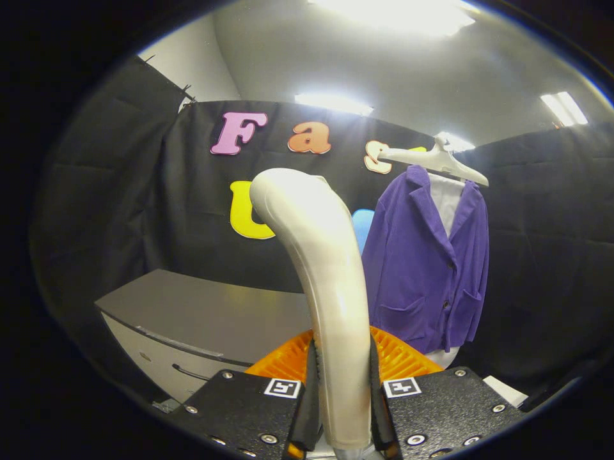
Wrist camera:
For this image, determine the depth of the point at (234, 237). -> 0.842 m
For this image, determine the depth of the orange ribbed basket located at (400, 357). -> 0.081 m
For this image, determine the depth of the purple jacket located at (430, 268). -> 0.273 m
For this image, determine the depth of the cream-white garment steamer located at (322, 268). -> 0.110 m
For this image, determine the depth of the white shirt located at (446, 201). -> 0.289 m
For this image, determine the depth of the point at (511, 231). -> 0.509 m
